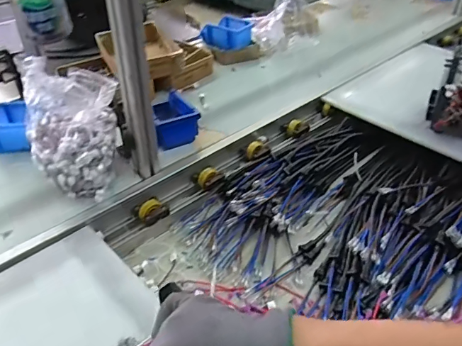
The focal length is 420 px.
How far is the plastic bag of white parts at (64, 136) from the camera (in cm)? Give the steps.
Opposite edges: (71, 69), (72, 197)
Real span ≈ 23.4 cm
Apparent span = √((72 - 71)² + (197 - 69)²) = 128 px
Depth = focal length × real span / apparent span = 420 × 23.4 / 128 = 76.8 cm
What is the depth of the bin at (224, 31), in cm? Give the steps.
Opposite edges: (200, 33), (251, 33)
Real span ≈ 16.3 cm
Apparent span = 251 - 200 = 51 px
Depth = focal length × real span / apparent span = 420 × 16.3 / 51 = 134.2 cm
